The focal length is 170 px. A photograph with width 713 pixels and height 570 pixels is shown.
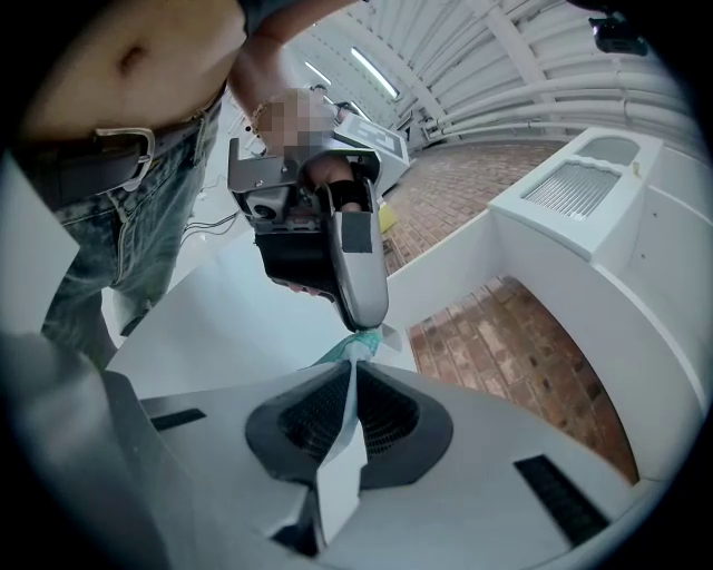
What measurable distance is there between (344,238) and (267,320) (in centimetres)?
25.5

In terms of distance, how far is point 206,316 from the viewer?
0.20 m

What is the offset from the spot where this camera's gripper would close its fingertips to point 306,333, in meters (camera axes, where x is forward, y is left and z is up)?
(0.231, 0.096, -0.057)

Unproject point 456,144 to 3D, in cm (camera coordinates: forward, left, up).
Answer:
(188.1, -151.0, 206.8)

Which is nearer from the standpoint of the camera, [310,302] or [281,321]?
[281,321]

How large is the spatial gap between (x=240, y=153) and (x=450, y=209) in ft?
4.12

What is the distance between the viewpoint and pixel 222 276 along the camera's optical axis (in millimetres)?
249

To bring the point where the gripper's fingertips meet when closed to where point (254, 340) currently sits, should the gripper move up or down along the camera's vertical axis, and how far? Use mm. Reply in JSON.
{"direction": "down", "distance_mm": 42}

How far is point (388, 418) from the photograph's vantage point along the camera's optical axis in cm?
7.1

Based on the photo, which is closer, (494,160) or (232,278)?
(232,278)

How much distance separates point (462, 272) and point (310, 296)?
0.46 m

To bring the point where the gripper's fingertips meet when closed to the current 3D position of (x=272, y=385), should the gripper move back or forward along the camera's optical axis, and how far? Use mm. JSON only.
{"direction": "back", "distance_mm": 38}

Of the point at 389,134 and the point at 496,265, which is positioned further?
the point at 496,265

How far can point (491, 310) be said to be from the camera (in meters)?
0.48

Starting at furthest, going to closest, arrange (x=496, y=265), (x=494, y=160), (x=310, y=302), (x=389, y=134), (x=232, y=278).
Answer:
(x=494, y=160) > (x=496, y=265) > (x=310, y=302) > (x=232, y=278) > (x=389, y=134)

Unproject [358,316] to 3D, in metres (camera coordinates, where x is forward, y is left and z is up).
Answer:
(0.105, -0.002, -0.022)

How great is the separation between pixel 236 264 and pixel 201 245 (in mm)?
78

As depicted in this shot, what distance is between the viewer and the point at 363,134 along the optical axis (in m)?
0.11

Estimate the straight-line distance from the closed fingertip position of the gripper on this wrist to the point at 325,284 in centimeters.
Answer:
6.2

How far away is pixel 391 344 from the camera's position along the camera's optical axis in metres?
0.49

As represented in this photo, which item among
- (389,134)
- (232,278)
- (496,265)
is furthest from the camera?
(496,265)

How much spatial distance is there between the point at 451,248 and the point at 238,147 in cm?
48.8

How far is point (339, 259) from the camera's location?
0.10m

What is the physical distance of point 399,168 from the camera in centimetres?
12.1

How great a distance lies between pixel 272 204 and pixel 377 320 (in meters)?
0.11

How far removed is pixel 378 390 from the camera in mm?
81

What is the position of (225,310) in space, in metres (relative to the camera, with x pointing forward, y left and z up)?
(0.226, 0.206, -0.045)
